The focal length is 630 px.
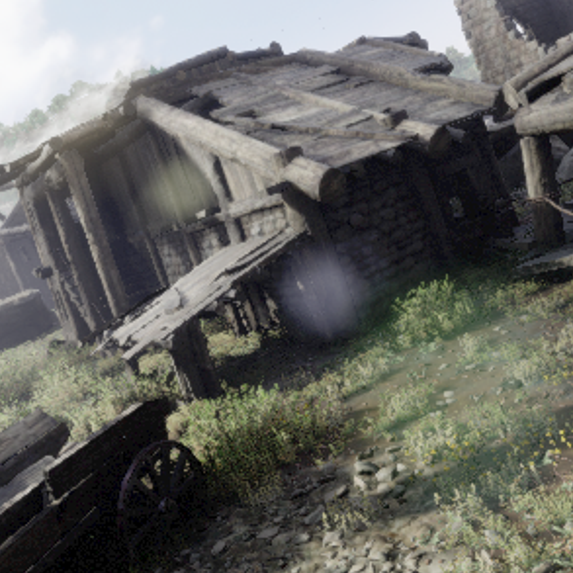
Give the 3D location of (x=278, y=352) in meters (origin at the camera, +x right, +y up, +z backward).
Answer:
(-0.18, -1.08, -10.82)

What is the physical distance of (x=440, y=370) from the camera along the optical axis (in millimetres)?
7752

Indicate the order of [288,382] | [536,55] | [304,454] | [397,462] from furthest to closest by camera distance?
1. [536,55]
2. [288,382]
3. [304,454]
4. [397,462]

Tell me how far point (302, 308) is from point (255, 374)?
7.14ft

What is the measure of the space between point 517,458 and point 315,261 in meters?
5.60

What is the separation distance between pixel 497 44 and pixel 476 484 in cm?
2756

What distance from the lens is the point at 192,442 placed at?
7.25 m

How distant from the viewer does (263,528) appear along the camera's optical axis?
18.4 feet

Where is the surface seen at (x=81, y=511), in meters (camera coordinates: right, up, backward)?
(-1.79, -1.91, -5.46)

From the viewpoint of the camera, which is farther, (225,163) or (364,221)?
(225,163)

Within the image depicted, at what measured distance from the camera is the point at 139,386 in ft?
33.9

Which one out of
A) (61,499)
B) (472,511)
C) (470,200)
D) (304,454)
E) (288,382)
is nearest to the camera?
(472,511)

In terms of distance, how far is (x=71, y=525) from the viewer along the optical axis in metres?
5.36

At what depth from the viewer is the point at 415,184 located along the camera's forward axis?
11.6m

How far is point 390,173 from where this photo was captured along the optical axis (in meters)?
11.4

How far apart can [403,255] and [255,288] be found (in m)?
2.98

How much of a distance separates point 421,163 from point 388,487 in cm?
741

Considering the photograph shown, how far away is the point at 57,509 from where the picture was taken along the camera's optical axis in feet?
17.1

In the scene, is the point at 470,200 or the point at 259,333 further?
the point at 470,200

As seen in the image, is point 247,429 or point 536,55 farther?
point 536,55

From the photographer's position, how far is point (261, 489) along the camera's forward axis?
6.06m

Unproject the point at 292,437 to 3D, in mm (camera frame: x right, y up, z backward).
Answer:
(33, -1606, -7024)

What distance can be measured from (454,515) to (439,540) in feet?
1.13
